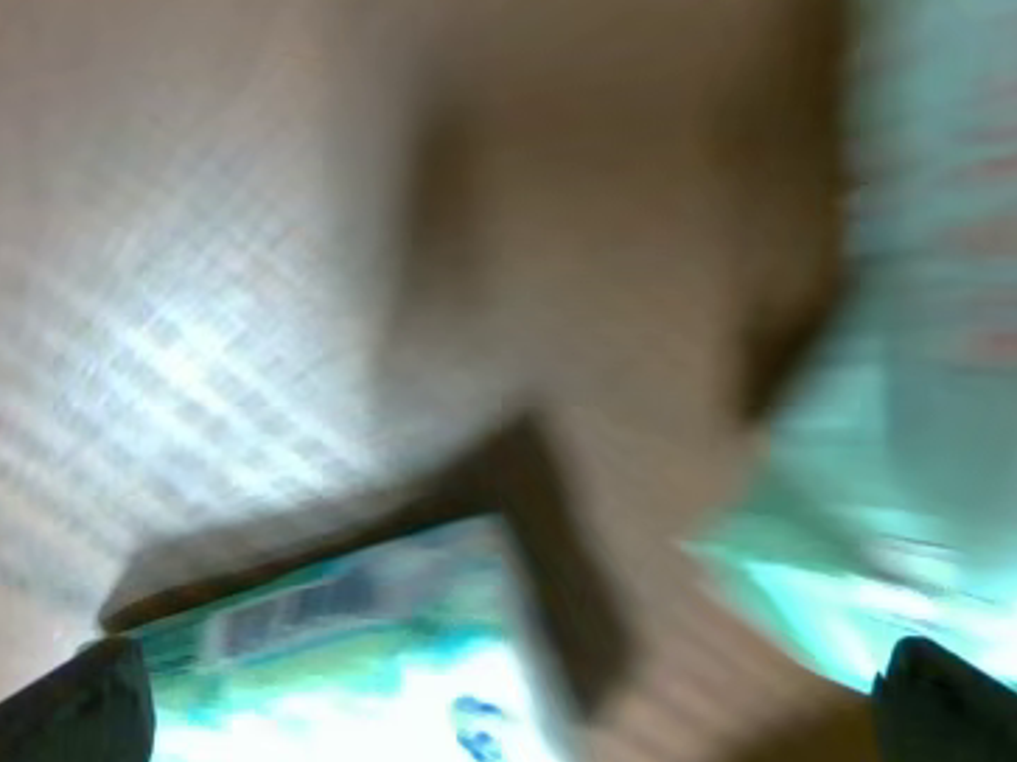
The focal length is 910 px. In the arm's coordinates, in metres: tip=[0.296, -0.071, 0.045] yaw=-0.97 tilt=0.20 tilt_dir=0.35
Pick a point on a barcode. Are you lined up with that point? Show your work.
Barcode: at (317, 609)
Spot straight below the gripper: (488, 538)
Offset right in the picture ≈ -0.025 m
Offset up in the picture ≈ -0.012 m
Picture right, in the arm's axes = (cos(yaw), sin(yaw)) = (cos(-0.97), sin(-0.97)) = (0.565, -0.825)
Picture up, in the arm's axes = (-sin(yaw), cos(yaw)) = (0.825, 0.565)
Move = offset right × picture right + offset up × picture up = -0.025 × (0.565, -0.825) + (-0.012) × (0.825, 0.565) = (-0.024, 0.014) m
Target = tip + move = (0.296, -0.071) + (-0.024, 0.014) = (0.272, -0.057) m
Distance to move = √((-0.024)² + 0.014²) = 0.028 m
Lined up (within 0.02 m)? 0.028 ≥ 0.02, so no
